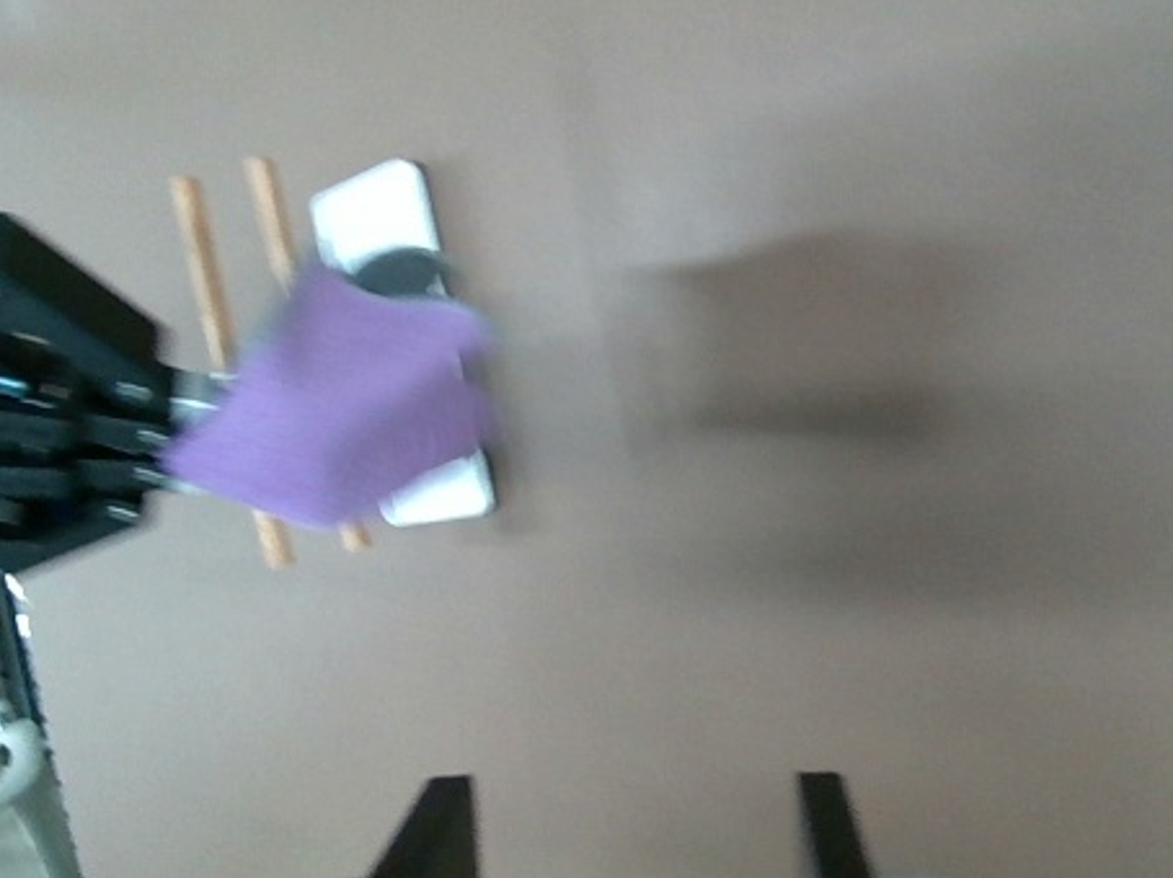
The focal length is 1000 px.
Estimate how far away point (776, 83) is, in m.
0.512
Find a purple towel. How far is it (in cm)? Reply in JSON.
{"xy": [355, 398], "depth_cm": 36.0}
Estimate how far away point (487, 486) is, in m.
0.659
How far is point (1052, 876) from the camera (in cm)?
50.5
